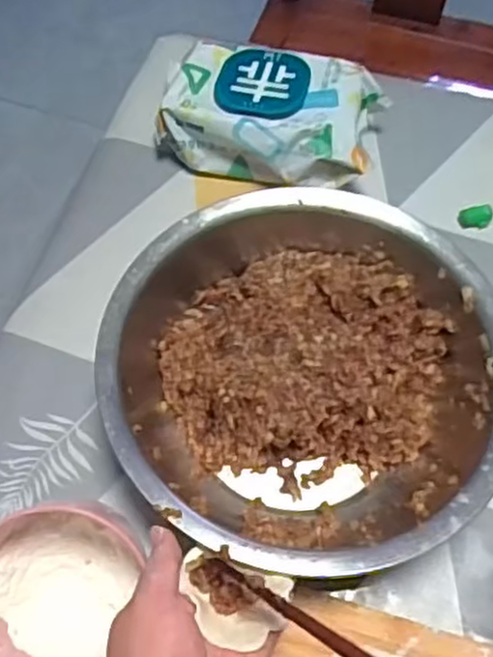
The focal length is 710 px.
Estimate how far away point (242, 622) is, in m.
0.385
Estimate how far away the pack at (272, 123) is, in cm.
63.4
